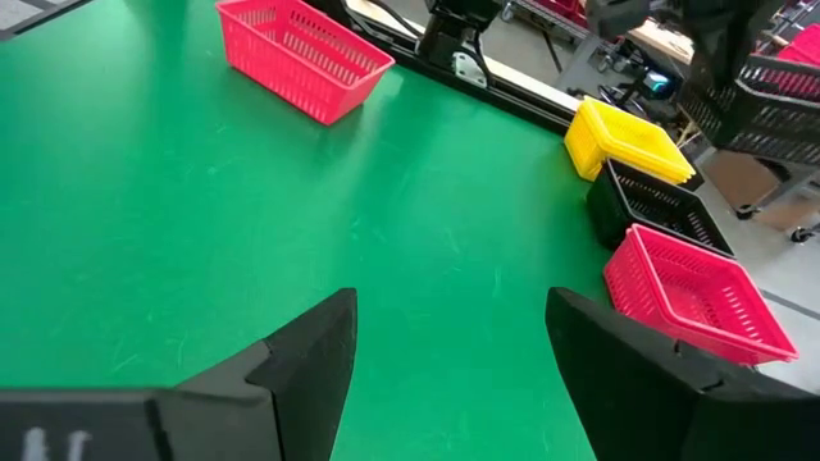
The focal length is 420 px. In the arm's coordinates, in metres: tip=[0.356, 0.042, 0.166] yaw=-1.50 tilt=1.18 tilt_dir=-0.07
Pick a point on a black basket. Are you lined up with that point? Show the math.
Black basket: at (619, 192)
Where the gripper would land, going straight down: below the image
Gap right in the image ≈ 0.267 m
Gap up in the image ≈ 0.289 m
Image right, in the arm's axes = (cos(yaw), sin(yaw)) = (cos(-1.50), sin(-1.50)) = (0.071, -0.997)
Image up, in the arm's axes = (-sin(yaw), cos(yaw)) = (0.997, 0.071)
Move = gap right × image right + gap up × image up = 0.267 × (0.071, -0.997) + 0.289 × (0.997, 0.071) = (0.307, -0.246) m
New position = tip + move = (0.356, 0.042) + (0.307, -0.246) = (0.663, -0.204) m
Distance to move = √(0.307² + (-0.246)²) = 0.393 m
Lined up (within 0.02 m)? 0.393 ≥ 0.02, so no
